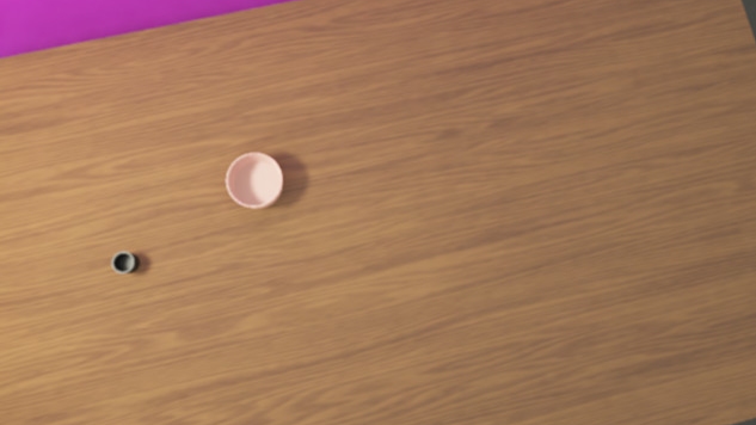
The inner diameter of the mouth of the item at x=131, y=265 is 3.0 centimeters.
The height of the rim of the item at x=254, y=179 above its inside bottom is 4.2 centimeters.
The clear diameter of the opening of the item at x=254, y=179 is 8.5 centimeters.
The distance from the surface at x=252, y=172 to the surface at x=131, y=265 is 23.8 centimeters.
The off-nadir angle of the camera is 8 deg.
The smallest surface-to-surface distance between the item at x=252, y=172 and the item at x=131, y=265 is 17.9 centimeters.
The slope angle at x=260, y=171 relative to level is 0 deg.
